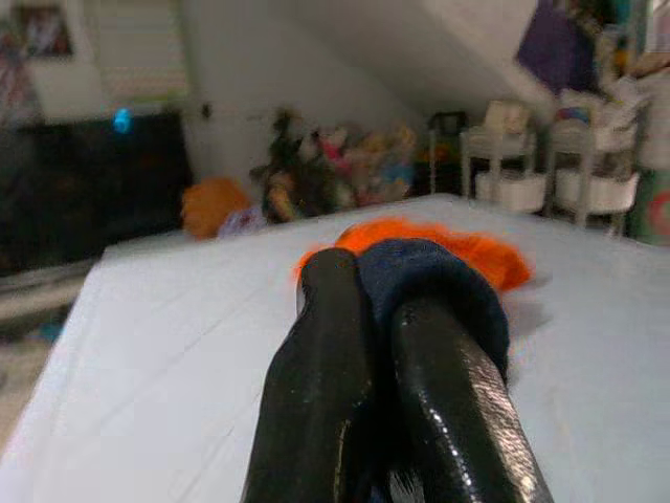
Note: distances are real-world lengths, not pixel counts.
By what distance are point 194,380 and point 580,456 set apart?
11.42 inches

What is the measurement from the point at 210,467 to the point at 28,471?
4.77 inches

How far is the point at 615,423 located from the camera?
0.910ft

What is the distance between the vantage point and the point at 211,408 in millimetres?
327

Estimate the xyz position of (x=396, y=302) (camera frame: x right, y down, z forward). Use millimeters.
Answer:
(9, 8, 70)

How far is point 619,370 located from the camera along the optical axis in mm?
329

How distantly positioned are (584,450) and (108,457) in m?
0.303

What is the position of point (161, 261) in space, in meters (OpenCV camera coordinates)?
(-0.333, 0.017, 0.790)

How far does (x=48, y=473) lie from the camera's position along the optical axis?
0.898 ft

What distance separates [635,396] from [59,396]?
0.448m

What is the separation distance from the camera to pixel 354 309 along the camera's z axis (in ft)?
0.225

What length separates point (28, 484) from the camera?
26.7 centimetres

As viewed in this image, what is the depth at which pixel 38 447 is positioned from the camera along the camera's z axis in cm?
29.9

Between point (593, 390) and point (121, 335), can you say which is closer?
point (593, 390)

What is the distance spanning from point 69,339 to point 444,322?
520 mm

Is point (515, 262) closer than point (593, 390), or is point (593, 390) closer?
point (593, 390)

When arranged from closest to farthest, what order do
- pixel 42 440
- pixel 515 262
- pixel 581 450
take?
pixel 581 450 < pixel 42 440 < pixel 515 262

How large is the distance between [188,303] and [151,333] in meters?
0.078

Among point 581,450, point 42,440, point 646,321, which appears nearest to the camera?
point 581,450

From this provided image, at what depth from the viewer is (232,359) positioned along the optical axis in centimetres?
39.3

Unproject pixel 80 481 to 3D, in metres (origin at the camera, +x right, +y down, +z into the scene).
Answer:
(-0.162, 0.142, 0.265)

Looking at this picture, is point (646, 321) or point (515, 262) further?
point (515, 262)

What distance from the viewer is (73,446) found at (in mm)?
296
